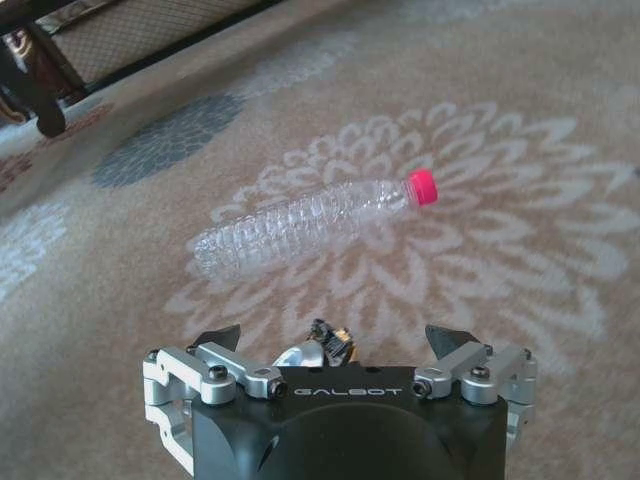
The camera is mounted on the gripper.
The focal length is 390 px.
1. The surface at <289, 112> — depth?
704 mm.
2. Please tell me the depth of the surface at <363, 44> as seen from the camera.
842 mm.
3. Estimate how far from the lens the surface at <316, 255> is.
390 mm.
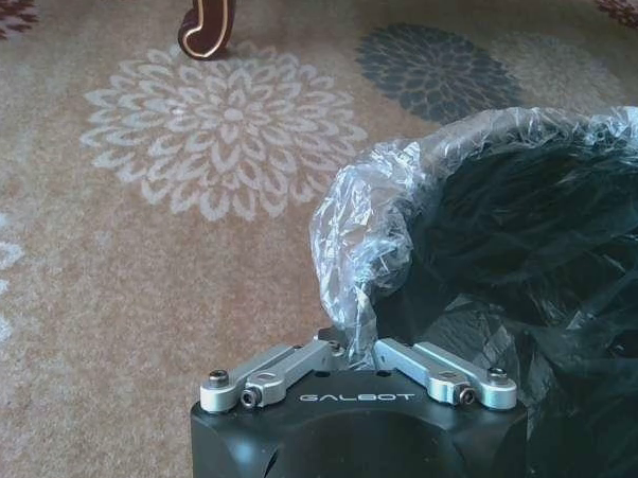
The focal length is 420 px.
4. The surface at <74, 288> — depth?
486 mm.
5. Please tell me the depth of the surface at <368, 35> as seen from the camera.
937 mm.
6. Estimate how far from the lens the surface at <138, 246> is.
533 mm.
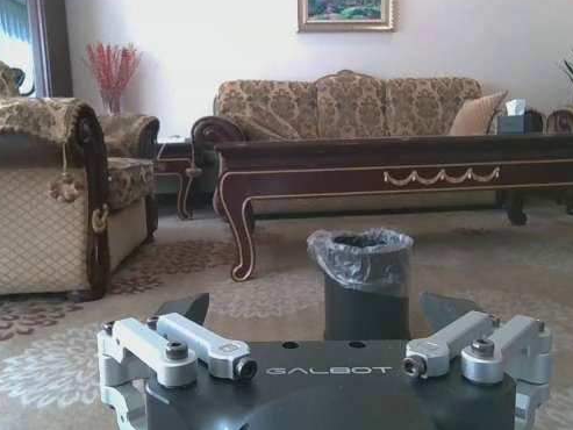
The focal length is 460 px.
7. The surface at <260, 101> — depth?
3398 mm.
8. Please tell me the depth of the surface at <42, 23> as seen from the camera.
3125 mm.
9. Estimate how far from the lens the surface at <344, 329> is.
1108 mm.
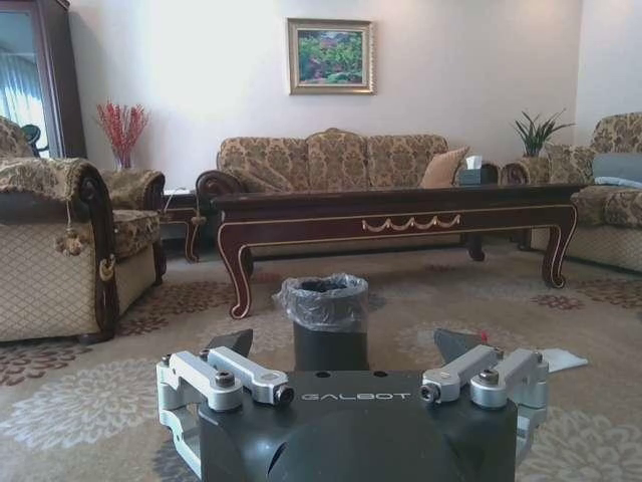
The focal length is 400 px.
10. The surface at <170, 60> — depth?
3437 mm.
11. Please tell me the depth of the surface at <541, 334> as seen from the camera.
1394 mm.
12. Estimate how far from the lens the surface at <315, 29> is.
3582 mm.
